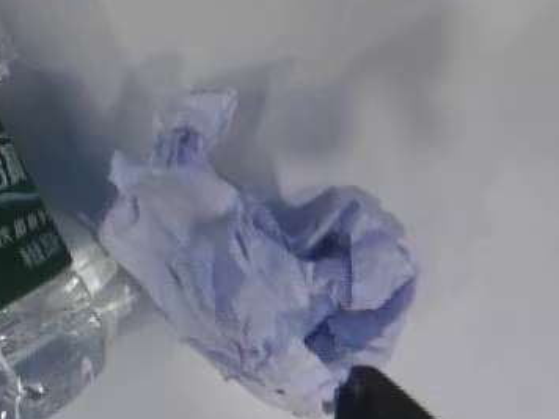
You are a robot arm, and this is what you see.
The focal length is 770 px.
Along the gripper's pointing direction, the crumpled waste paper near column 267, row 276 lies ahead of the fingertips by 4.3 centimeters.
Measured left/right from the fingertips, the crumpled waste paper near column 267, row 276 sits 2.3 centimeters right.
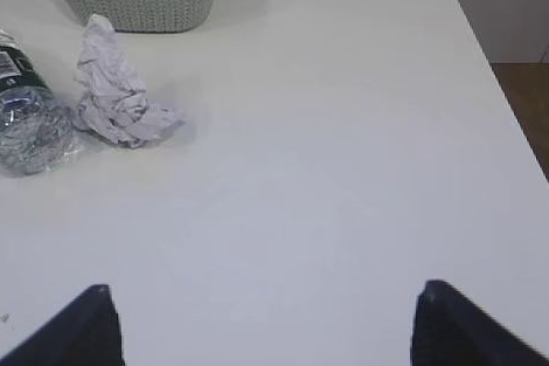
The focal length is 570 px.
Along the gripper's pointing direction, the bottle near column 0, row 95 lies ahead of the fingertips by 28.1 centimeters.
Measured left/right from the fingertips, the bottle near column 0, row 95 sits 17.2 centimeters left.
